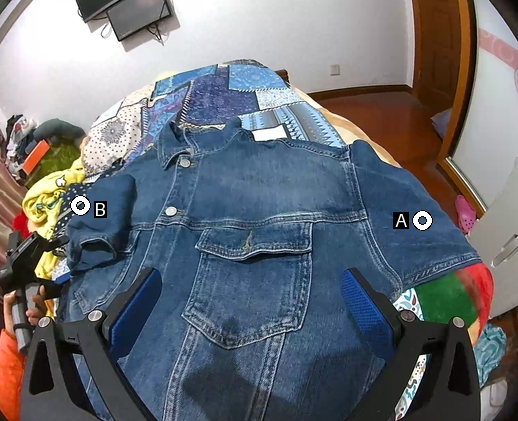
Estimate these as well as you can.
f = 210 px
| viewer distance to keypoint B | 16 inches. |
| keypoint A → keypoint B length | 27 inches. |
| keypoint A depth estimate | 8 inches. |
